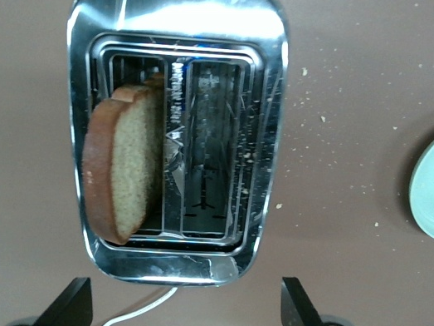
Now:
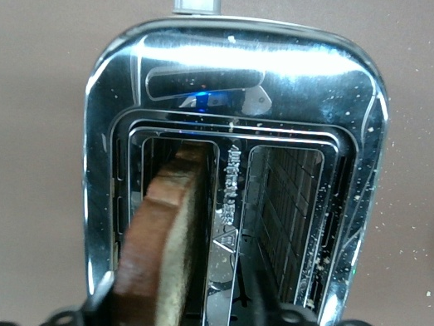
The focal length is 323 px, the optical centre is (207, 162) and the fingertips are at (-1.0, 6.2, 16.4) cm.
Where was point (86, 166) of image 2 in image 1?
[71, 78]
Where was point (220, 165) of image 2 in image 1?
[168, 76]
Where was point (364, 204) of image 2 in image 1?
[276, 105]
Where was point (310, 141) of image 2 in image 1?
[232, 57]
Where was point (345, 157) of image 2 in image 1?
[260, 70]
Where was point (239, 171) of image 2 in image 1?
[182, 80]
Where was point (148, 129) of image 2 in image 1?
[115, 49]
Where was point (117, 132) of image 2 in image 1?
[92, 52]
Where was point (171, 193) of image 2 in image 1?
[127, 94]
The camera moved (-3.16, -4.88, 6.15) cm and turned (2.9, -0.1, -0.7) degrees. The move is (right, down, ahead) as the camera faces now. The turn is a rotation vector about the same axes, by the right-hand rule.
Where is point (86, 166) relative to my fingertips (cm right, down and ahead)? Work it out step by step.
Match in image 1: (71, 78)
Lens distortion: small
Without the rotation = (71, 78) rotated by (-2.9, 0.1, 0.7) degrees = (74, 94)
Disparity in y = 94 − 166 = -72 px
Pixels from centre = 94 − 162 = -68 px
Depth = (focal length × move down − pixels from centre × move ahead) / disparity = (323 × (-4.88) − (-68) × 6.15) / (-72) = (-1576.24 − (-418.2)) / (-72) = -1158.04 / (-72) = 16.1 cm
Right of the camera = (x − centre x) × depth / focal length = (86 − 207) × 16.1 / 323 = -6.0 cm
Down from the camera = (y − centre y) × depth / focal length = (166 − 162) × 16.1 / 323 = 0.2 cm
Offset = (right, down, depth) − fingertips = (-6.0, 0.2, 16.1) − (-1.0, 6.2, 16.4) = (-5.0, -6.0, -0.3) cm
Is that point where the fingertips would close? no
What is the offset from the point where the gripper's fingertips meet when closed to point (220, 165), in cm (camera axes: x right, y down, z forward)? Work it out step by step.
Match in image 1: (168, 76)
Lens distortion: small
Without the rotation = (168, 76) rotated by (-2.9, 0.1, 0.7) degrees = (170, 93)
Disparity in y = 93 − 165 = -72 px
Pixels from centre = 93 − 162 = -69 px
Depth = (focal length × move down − pixels from centre × move ahead) / disparity = (323 × (-4.88) − (-69) × 6.15) / (-72) = (-1576.24 − (-424.35)) / (-72) = -1151.89 / (-72) = 16.0 cm
Right of the camera = (x − centre x) × depth / focal length = (220 − 207) × 16.0 / 323 = 0.6 cm
Down from the camera = (y − centre y) × depth / focal length = (165 − 162) × 16.0 / 323 = 0.1 cm
Offset = (right, down, depth) − fingertips = (0.6, 0.1, 16.0) − (-1.0, 6.2, 16.4) = (1.6, -6.1, -0.4) cm
Is that point where the fingertips would close? no
